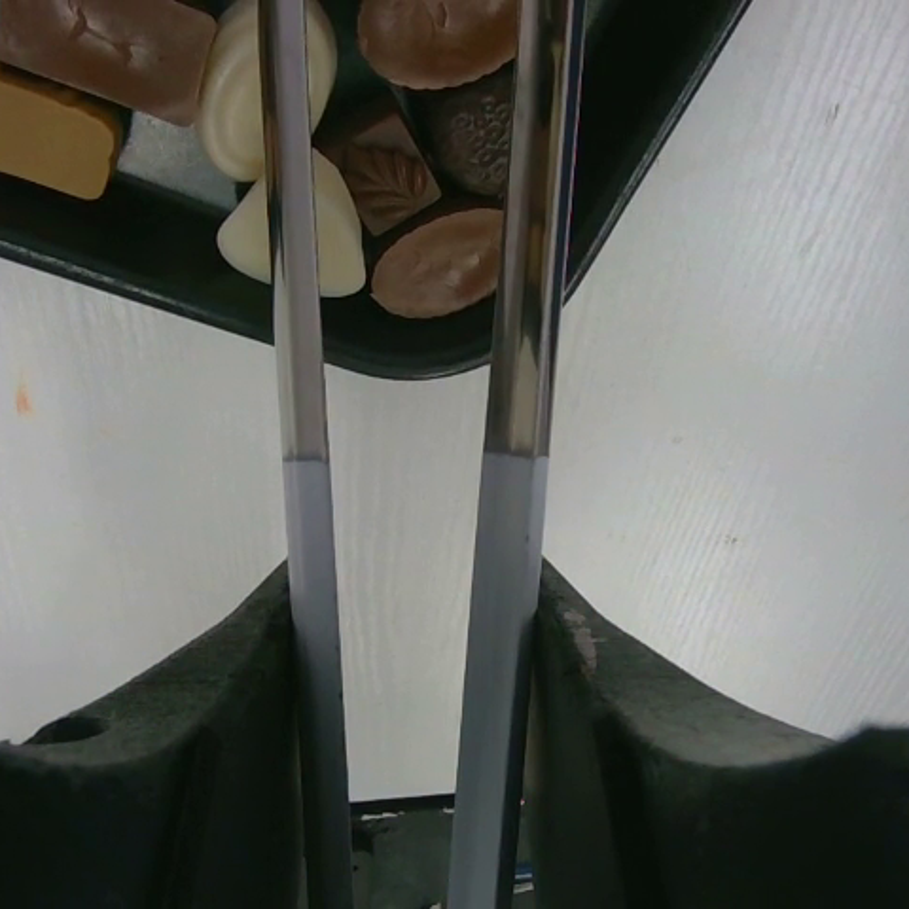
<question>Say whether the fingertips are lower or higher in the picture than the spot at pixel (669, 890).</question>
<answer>higher</answer>
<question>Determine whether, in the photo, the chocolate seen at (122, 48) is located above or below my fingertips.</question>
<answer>above</answer>
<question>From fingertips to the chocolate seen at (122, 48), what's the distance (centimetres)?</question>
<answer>10.7 centimeters</answer>
